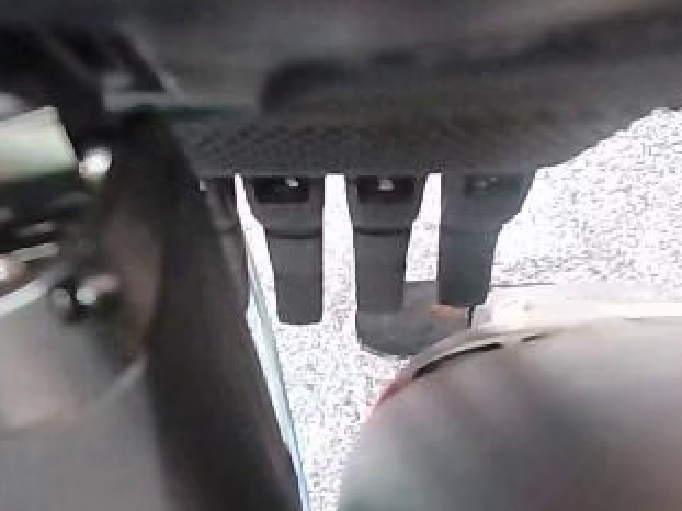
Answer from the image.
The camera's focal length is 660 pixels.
Query: In terms of depth, which comes first from the camera: pixel (654, 163) or pixel (634, 398)?
Options: pixel (634, 398) | pixel (654, 163)
Result: pixel (634, 398)
Query: Estimate the distance from the camera to pixel (630, 402).
Options: 9.2 centimetres | 15.6 centimetres | 5.4 centimetres
Result: 9.2 centimetres
Query: Find the distance between pixel (395, 115) and the camera.
Options: 9.8 centimetres | 6.5 centimetres | 2.8 centimetres | 4.3 centimetres
Result: 6.5 centimetres
